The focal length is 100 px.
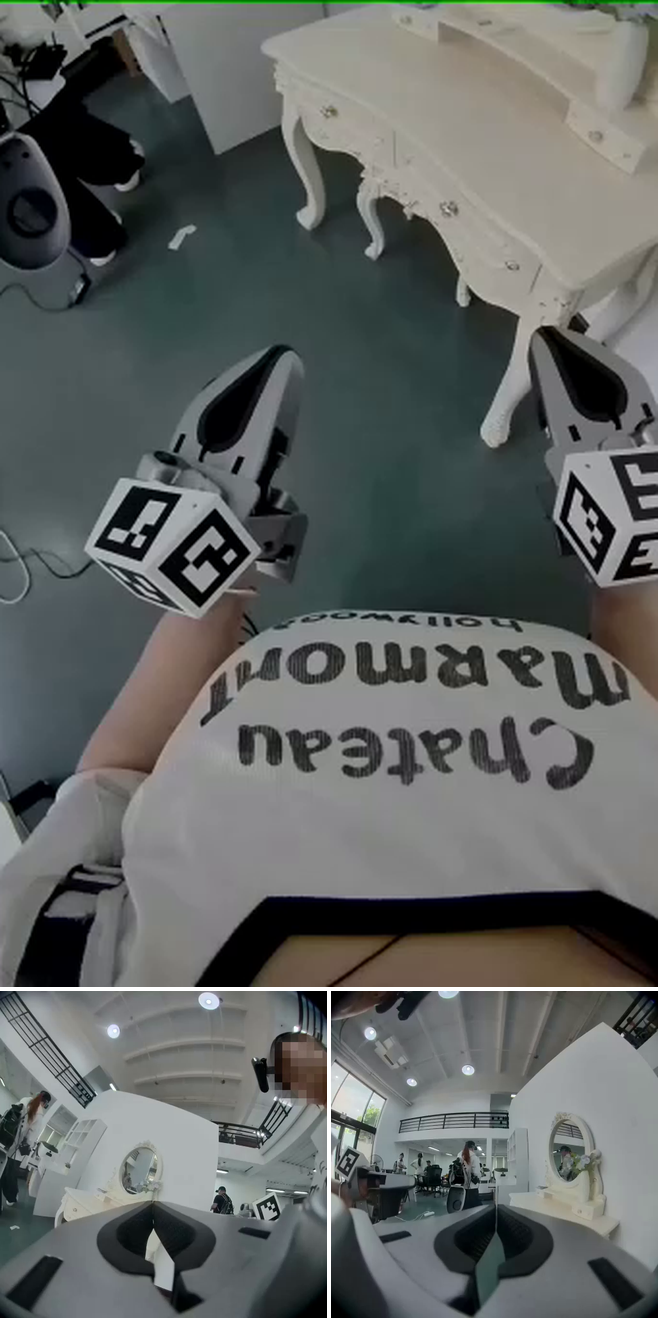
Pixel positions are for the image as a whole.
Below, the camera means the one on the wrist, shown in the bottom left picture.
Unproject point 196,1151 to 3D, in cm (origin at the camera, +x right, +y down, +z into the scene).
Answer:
(32.9, -2.8, 95.0)

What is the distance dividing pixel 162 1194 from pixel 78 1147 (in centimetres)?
150.4

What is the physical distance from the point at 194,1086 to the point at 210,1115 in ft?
5.415

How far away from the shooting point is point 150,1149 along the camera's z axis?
3.443 ft

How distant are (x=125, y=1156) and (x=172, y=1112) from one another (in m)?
0.856

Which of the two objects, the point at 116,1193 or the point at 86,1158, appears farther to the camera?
the point at 86,1158

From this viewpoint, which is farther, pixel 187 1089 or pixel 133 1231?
pixel 187 1089

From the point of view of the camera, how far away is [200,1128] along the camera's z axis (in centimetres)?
105.9

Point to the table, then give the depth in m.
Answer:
(86, 1205), 0.606 m

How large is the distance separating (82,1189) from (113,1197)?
2.367 feet

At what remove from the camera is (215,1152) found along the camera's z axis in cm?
89.5

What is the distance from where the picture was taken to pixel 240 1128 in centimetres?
278.8

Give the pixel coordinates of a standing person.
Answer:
(16, 1151)

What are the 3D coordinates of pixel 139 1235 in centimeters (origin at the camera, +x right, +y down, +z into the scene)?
(-2.2, 8.1, 7.7)

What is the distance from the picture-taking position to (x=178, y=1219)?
0.228 feet

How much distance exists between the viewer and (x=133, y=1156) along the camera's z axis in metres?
1.078

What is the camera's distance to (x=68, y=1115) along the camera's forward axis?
2.324m

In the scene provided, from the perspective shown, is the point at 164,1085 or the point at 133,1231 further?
the point at 164,1085

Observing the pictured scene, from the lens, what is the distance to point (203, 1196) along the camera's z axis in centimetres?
75.6
